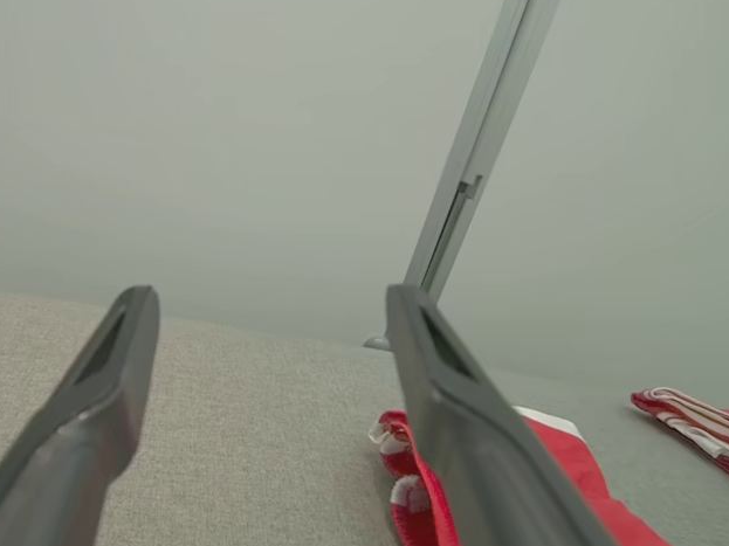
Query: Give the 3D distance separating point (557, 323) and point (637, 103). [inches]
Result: 13.2 in.
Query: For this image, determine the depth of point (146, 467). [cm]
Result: 30.7 cm.
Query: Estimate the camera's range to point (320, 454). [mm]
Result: 361 mm.
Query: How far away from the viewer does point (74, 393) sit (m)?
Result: 0.077 m.
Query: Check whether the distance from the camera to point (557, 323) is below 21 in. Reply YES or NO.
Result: NO.
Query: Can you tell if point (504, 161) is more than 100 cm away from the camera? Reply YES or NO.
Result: NO.
